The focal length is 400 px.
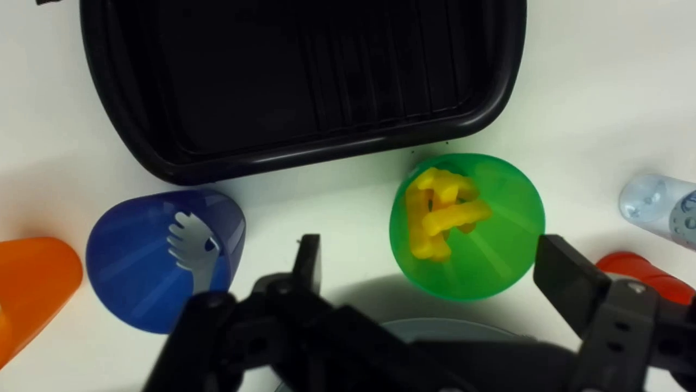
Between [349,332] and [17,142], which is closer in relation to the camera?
[349,332]

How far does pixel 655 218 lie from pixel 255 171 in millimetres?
246

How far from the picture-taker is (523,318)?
29.8cm

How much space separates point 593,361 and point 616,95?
0.241 meters

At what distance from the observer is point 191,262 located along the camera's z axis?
261 millimetres

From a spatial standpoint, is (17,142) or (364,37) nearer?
(364,37)

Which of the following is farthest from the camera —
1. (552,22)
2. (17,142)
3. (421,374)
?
(17,142)

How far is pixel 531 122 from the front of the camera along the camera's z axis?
10.43 inches

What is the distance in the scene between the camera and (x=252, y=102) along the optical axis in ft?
0.873

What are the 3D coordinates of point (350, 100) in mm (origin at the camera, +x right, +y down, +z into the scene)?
(1, -64, 263)

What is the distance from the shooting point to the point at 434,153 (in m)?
0.271

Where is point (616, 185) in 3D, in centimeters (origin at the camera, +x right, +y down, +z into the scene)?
(18.2, -0.8, 27.2)

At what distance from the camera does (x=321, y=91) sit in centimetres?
26.3

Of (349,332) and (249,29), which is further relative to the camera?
(249,29)

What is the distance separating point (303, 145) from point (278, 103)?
1.55 inches

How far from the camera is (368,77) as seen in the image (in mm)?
259

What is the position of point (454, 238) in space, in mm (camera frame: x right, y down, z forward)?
(68, 27, 260)

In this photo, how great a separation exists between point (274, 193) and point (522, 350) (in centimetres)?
21.4

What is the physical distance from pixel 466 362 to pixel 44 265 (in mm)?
288

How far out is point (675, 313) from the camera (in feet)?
0.366

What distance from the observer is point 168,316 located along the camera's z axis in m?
0.232

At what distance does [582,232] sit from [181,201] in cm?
26.3

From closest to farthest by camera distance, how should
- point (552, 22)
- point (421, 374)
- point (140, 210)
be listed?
point (421, 374) → point (140, 210) → point (552, 22)
